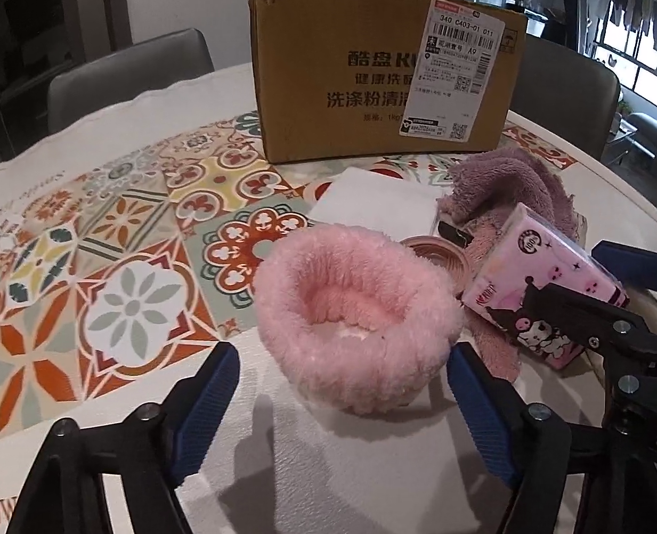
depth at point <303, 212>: 22.2 cm
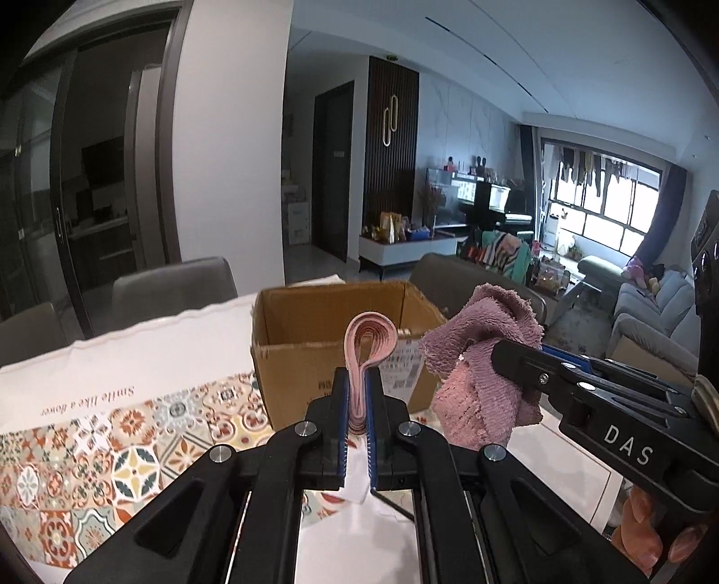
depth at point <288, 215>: 343.2 cm
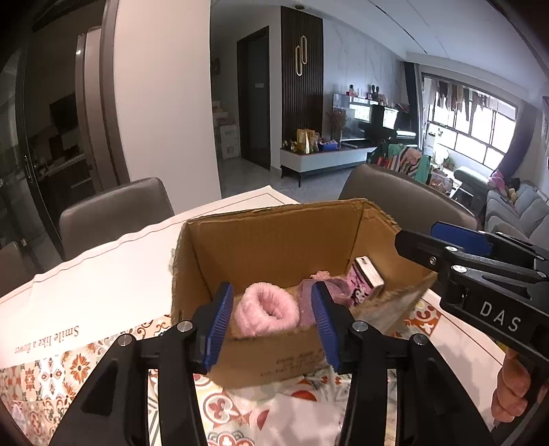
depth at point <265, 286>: 25.3 cm
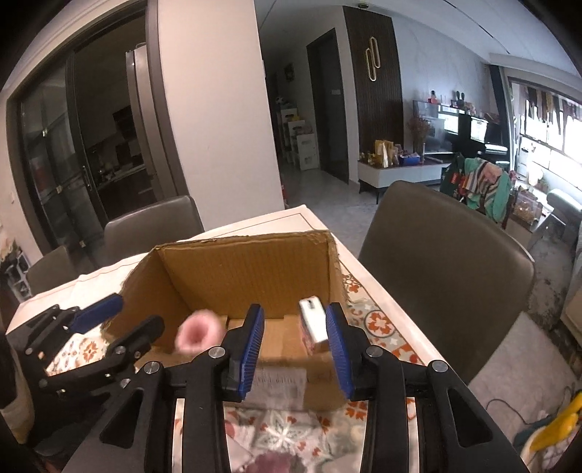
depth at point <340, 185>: 274.7 cm
